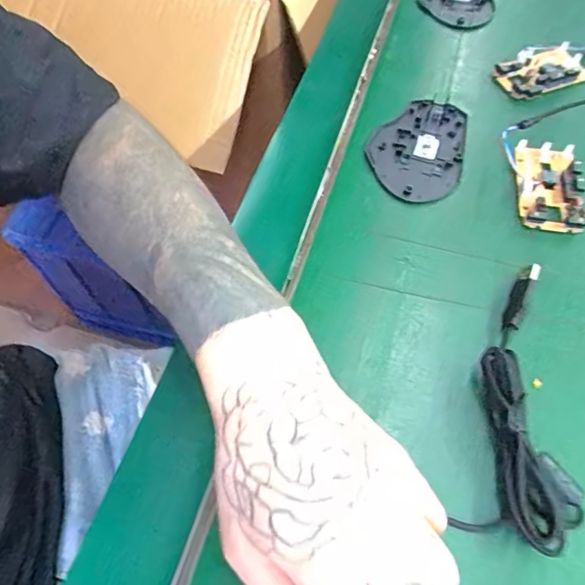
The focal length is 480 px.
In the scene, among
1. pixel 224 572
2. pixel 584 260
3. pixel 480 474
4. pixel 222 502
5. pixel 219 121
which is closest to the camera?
pixel 222 502

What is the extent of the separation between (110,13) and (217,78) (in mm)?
157

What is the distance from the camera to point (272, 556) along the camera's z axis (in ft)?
0.611

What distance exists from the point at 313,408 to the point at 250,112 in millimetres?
555

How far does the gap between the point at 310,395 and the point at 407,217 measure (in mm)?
187

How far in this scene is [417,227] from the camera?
1.112 feet

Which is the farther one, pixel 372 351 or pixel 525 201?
pixel 525 201

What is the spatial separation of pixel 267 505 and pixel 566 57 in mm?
471

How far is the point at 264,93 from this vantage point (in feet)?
2.012

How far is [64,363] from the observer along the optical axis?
0.428 meters

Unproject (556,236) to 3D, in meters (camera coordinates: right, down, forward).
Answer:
(0.189, -0.040, 0.338)

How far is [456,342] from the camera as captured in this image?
0.972 ft

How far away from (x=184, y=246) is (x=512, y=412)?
7.57 inches

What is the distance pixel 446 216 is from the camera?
34.6cm

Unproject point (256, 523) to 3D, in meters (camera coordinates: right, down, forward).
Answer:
(-0.014, 0.090, 0.188)

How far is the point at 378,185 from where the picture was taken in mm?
360

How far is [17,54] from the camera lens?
0.799 feet

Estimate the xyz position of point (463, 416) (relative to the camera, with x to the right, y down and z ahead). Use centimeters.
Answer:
(10.0, 7.3, 28.0)

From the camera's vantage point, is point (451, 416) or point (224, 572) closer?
point (224, 572)

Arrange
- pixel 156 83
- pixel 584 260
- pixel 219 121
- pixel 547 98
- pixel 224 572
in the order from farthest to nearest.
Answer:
pixel 156 83 → pixel 219 121 → pixel 547 98 → pixel 584 260 → pixel 224 572

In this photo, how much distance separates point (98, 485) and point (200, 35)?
1.451ft

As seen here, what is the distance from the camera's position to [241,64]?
0.487 meters

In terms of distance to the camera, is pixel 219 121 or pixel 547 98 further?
pixel 219 121
